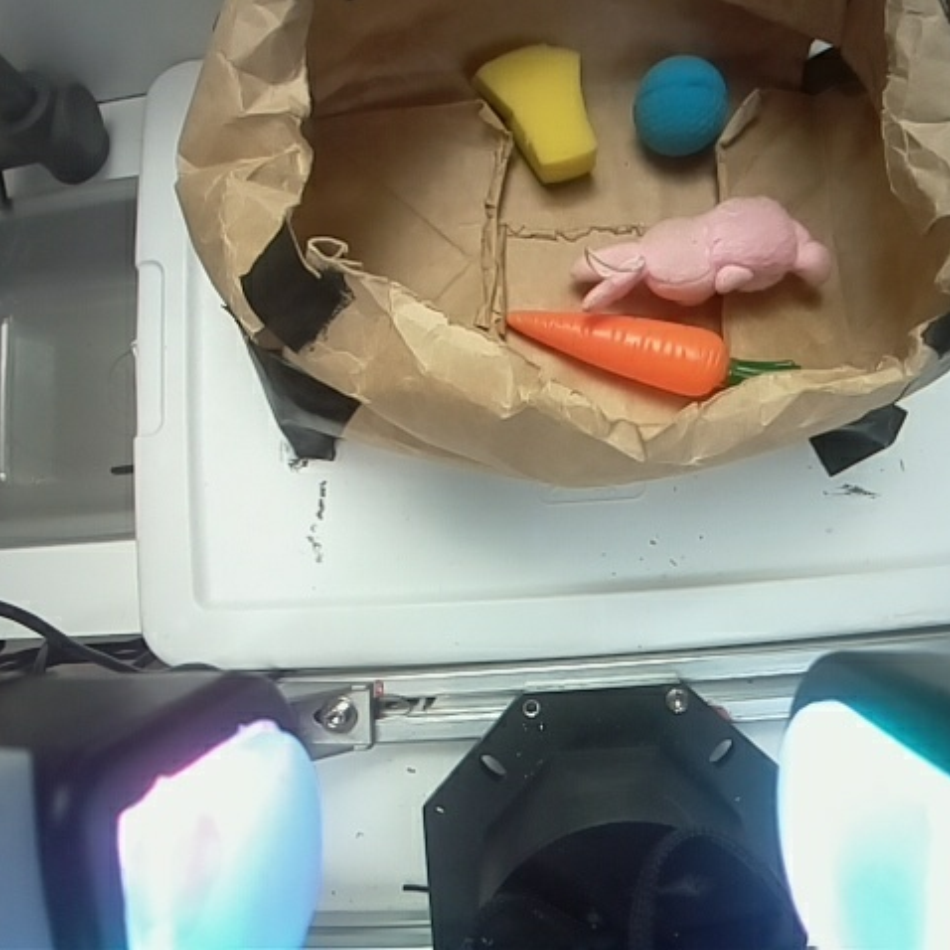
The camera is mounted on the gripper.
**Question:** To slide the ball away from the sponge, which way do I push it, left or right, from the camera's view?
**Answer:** right

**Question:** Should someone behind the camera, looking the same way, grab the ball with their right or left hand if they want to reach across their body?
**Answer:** left

